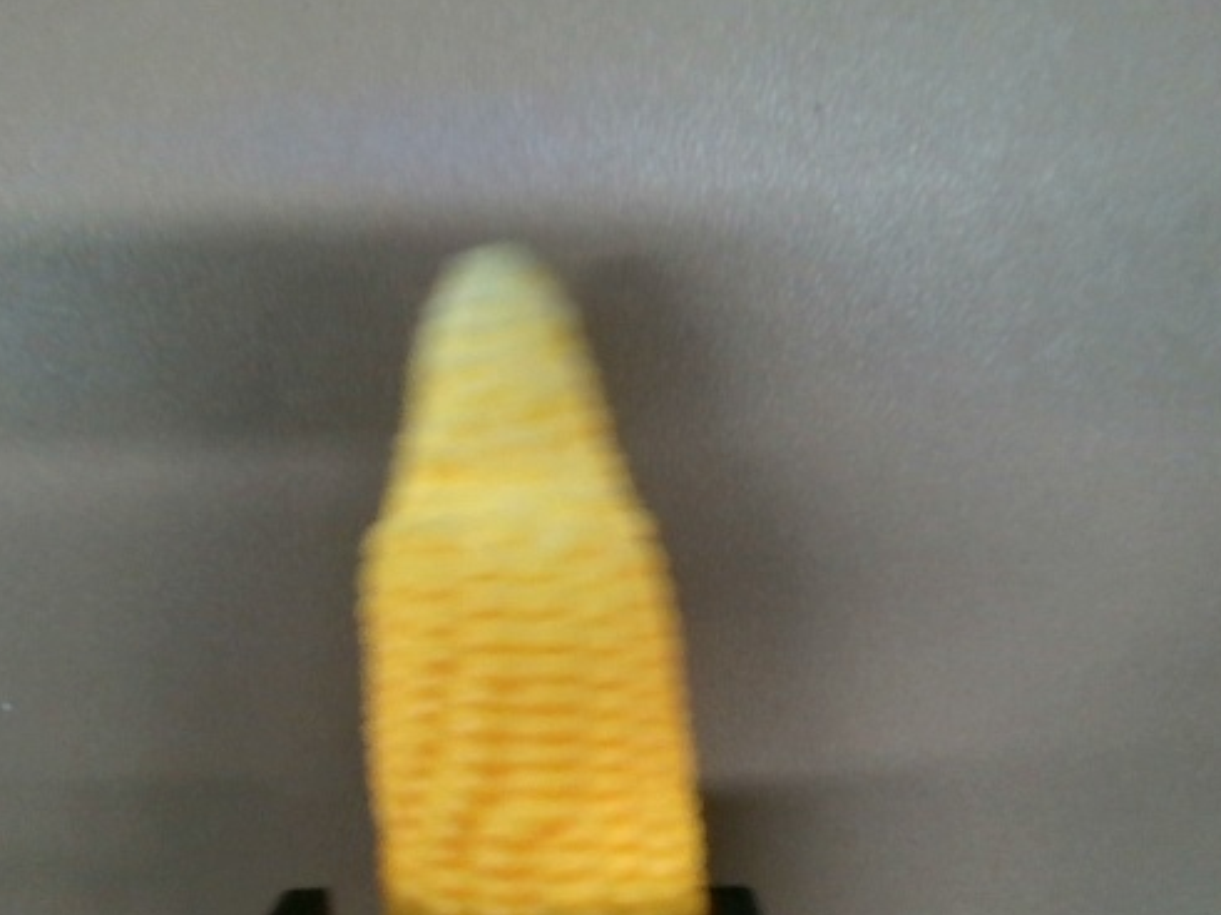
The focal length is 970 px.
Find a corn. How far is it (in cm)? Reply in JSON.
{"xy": [530, 744], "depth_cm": 12.3}
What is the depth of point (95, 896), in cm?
16.7
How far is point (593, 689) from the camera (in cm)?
12.4
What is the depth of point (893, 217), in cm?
13.0
